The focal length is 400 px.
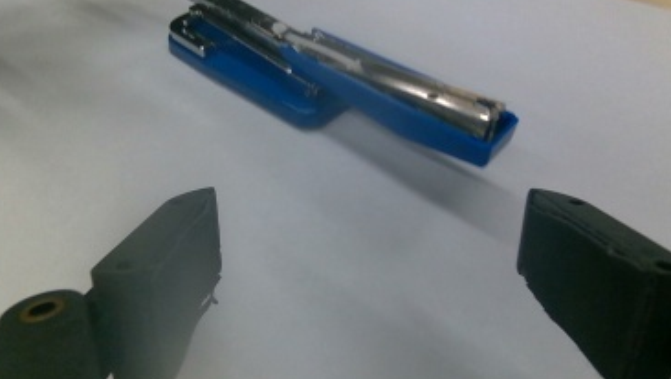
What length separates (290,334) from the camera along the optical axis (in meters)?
0.135

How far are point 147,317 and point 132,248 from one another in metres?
0.013

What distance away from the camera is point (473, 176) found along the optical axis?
178mm

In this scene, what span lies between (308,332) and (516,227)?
0.299 ft

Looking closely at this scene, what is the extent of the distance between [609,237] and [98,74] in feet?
0.882

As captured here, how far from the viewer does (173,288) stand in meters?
0.073

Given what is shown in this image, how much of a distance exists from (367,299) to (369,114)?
80 mm

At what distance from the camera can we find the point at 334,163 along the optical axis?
185mm

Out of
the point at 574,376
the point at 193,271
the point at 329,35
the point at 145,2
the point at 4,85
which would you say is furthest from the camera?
the point at 145,2

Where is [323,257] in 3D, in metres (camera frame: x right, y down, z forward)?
(-0.004, 0.026, 0.154)

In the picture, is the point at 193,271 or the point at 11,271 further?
the point at 11,271

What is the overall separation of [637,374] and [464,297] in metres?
0.074

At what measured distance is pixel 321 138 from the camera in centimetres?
19.7

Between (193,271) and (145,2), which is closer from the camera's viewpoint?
(193,271)

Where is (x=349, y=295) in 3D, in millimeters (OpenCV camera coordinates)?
(5, 38, 144)

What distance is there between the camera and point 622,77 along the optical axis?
0.222 m

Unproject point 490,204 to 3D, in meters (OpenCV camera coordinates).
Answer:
(0.065, 0.006, 0.168)

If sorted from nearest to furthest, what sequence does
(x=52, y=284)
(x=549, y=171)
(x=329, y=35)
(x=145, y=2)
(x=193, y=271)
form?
1. (x=193, y=271)
2. (x=52, y=284)
3. (x=549, y=171)
4. (x=329, y=35)
5. (x=145, y=2)

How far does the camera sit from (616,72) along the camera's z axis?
225mm

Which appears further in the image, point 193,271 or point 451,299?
point 451,299

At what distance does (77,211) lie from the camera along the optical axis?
6.76 inches

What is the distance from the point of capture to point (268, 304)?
14.2 centimetres

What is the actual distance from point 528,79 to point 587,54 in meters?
0.050
